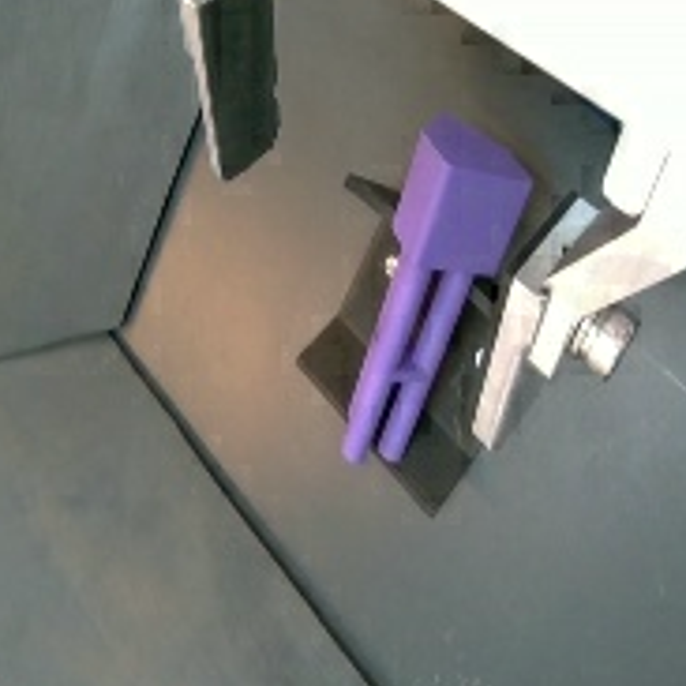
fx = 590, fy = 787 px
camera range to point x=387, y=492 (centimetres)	41.1
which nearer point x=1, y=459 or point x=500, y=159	point x=500, y=159
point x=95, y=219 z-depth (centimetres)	47.9
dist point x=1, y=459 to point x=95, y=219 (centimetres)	16.8
